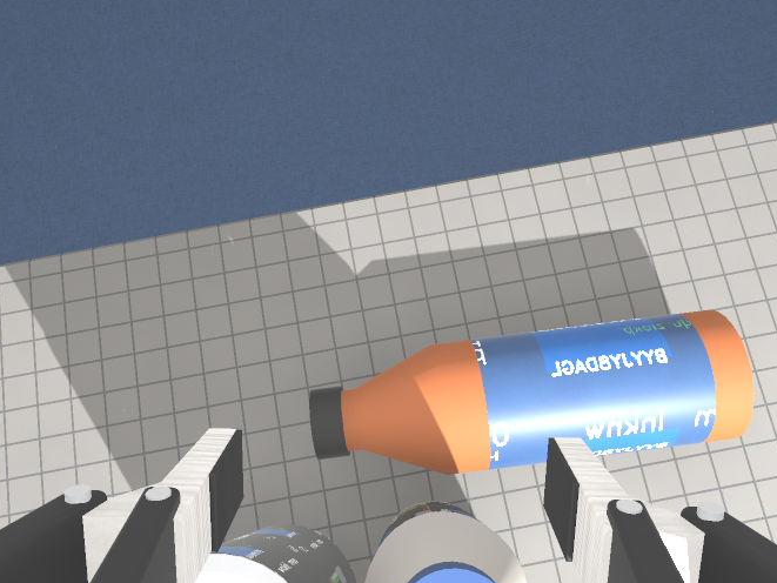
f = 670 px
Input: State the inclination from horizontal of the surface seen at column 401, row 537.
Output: 69°
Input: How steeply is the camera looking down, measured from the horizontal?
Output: 75°
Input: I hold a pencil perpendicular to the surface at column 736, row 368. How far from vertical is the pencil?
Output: 3°
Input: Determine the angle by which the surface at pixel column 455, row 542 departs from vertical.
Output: 22°
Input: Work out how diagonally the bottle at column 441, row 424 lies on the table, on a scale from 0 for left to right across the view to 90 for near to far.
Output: 7°
